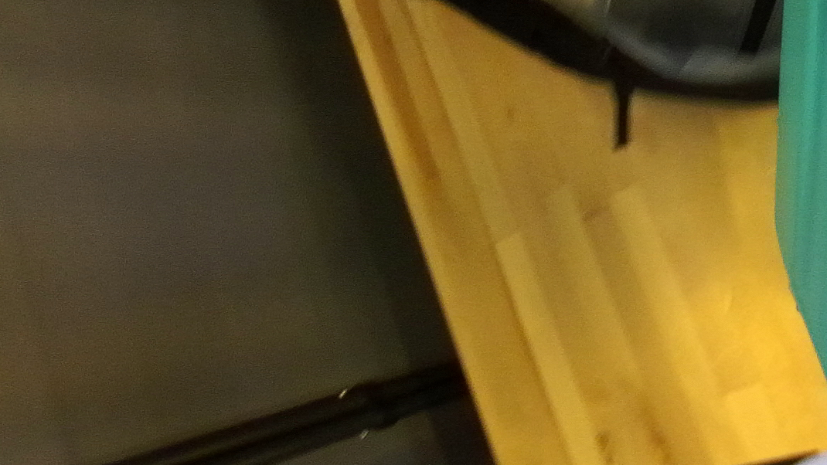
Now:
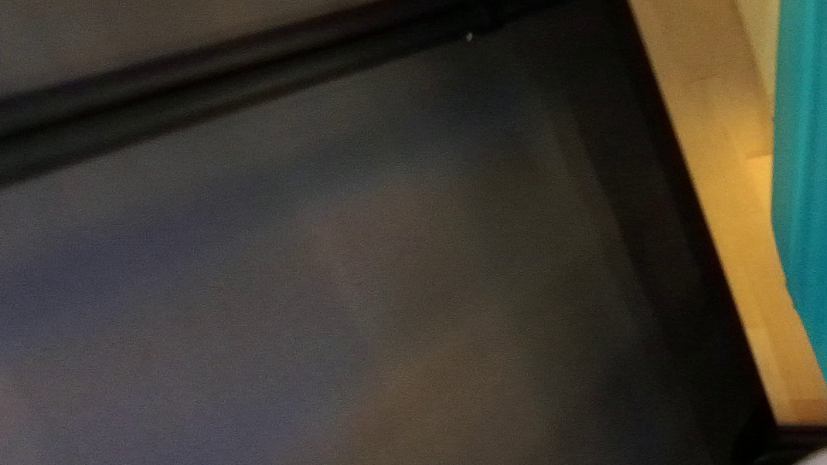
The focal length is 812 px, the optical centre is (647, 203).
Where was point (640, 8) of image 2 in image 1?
[486, 411]
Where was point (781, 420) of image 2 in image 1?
out of view
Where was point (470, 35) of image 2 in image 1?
[364, 433]
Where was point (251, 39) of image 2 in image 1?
[164, 452]
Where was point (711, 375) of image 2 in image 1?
out of view
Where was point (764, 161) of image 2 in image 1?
out of view
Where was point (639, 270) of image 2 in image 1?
out of view
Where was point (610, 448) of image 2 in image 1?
out of view
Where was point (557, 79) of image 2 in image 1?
out of view
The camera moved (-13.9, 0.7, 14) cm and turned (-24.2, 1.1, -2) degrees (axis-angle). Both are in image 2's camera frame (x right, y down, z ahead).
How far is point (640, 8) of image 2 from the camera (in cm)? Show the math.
Match in image 1: (486, 411)
Lens distortion: small
Corrected for the turn = (486, 411) rotated by (24.2, -1.1, 2) degrees = (471, 56)
Shift in x = 471 − 640 = -169 px
Pixels from centre = 471 − 647 = -176 px
Depth = (focal length × move right − pixels from centre × move ahead) ÷ shift = (812 × (-13.9) − (-176) × 14) ÷ (-169) = (-11286.8 − (-2464)) ÷ (-169) = -8822.8 ÷ (-169) = 52.2 cm
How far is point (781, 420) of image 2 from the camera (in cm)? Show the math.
Match in image 1: out of view, so can't triangulate
Depth by eye ≈ 60.2 cm
